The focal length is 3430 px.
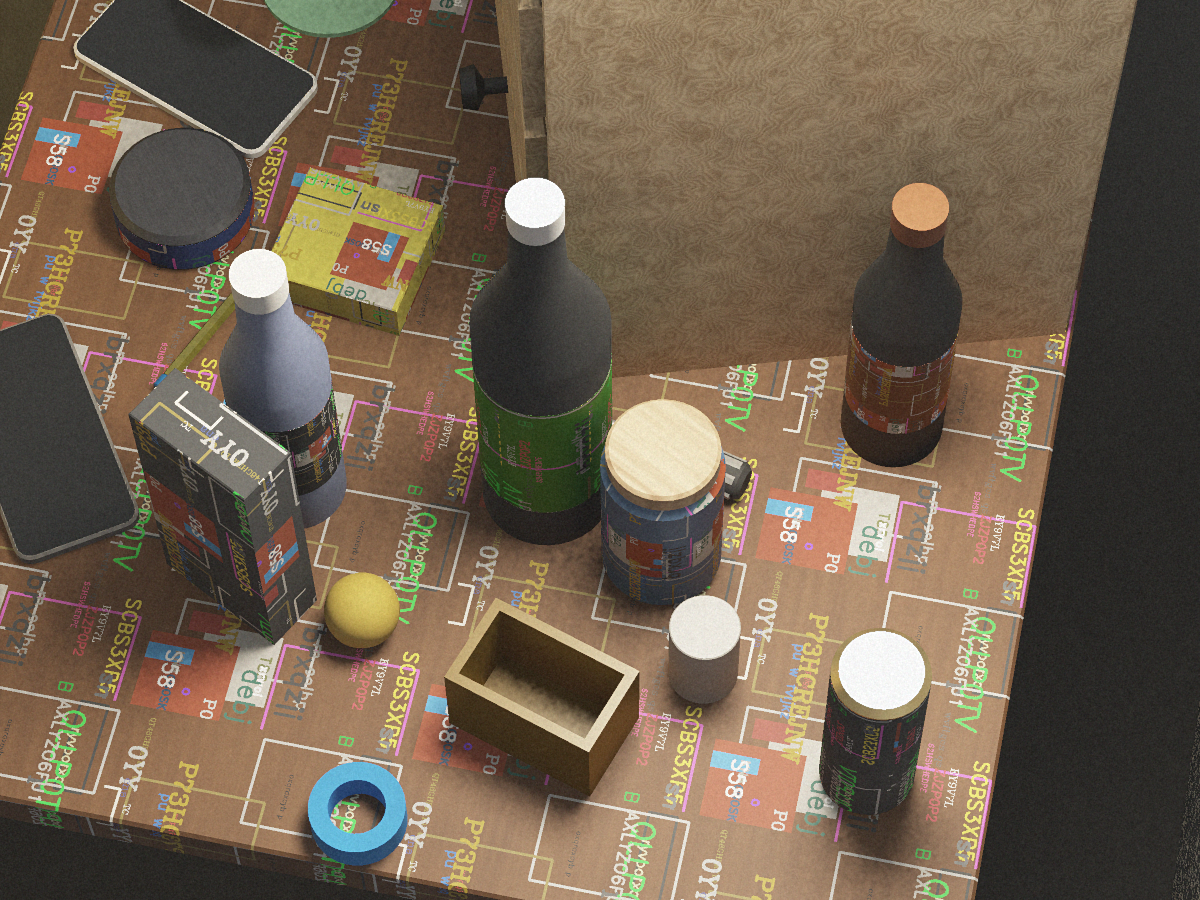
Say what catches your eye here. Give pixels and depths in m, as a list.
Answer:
- pencil (201,337): 2.036 m
- cylinder (704,649): 1.878 m

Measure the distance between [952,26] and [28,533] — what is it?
614 millimetres

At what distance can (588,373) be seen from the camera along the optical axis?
182.4 cm

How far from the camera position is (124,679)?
193.6 centimetres

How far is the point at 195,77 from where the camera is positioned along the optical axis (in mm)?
2128

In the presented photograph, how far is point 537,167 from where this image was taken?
1.864 m

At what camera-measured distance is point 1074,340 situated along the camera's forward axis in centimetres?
303.4

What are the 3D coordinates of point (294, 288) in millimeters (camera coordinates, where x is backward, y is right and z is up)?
(-2037, -182, 96)

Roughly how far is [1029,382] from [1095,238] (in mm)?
1089

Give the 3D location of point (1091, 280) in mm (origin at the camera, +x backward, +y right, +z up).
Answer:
(-3065, 440, 152)

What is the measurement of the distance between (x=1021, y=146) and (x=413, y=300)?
39.8 centimetres

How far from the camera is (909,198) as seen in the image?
181.4cm

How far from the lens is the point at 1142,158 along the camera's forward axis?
3128 mm

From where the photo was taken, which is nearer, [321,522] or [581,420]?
[581,420]

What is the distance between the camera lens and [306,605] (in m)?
1.950

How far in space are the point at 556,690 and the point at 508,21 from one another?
0.376 meters

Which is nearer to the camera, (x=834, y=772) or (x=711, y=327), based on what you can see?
(x=834, y=772)
